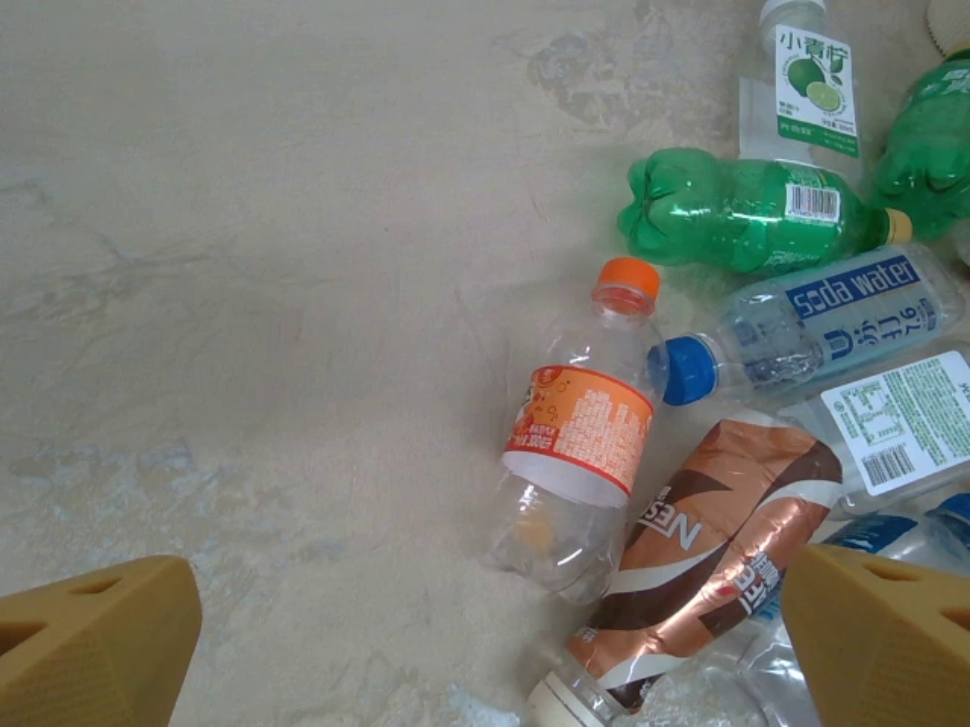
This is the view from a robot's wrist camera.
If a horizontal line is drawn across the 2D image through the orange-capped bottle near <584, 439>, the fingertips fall below it.
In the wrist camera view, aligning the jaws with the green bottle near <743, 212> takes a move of 5.2 inches right and 0.3 inches up.
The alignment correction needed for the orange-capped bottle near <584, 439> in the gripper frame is 1.6 inches right and 2.4 inches down.
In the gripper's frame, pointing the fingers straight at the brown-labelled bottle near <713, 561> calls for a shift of 3.6 inches right and 4.0 inches down.
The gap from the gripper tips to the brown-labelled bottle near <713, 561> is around 6.8 inches.
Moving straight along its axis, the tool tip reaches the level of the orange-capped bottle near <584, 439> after 5.1 inches.
